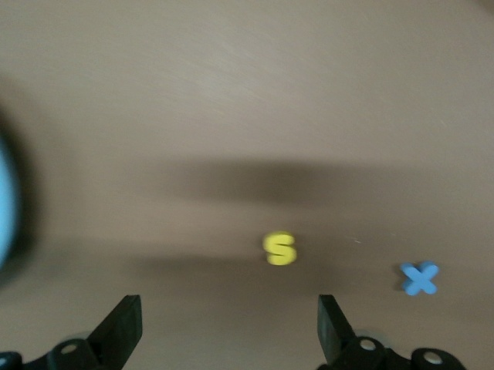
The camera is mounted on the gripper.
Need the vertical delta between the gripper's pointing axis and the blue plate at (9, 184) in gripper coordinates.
Jog 6.1 cm up.
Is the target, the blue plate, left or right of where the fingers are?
I'd say left.
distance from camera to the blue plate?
20.3 cm, roughly.
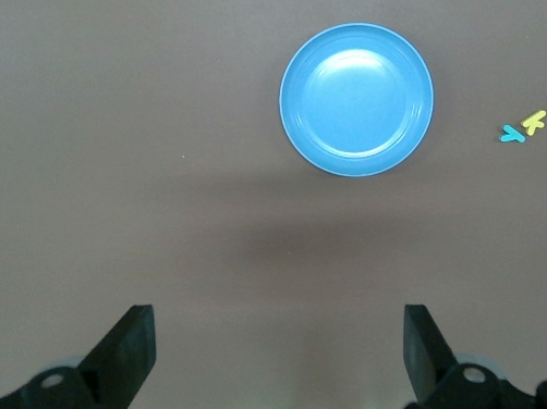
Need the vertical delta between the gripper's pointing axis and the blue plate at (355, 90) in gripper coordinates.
Jog 11.2 cm up.
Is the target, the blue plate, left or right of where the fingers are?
I'd say right.
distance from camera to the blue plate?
55.8 cm, roughly.
